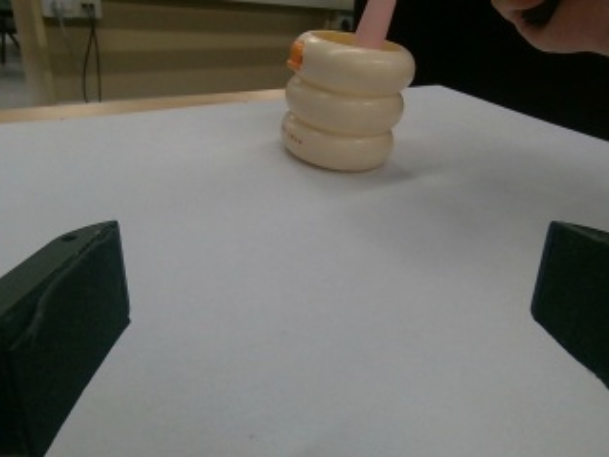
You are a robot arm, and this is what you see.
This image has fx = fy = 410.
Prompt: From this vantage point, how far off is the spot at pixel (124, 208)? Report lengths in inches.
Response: 10.4

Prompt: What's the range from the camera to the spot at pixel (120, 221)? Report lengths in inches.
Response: 9.9

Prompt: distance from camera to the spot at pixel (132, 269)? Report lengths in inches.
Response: 8.6

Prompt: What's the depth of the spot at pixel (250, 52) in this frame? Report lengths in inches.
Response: 65.2

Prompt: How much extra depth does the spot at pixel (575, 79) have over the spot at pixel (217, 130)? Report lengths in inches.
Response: 10.8

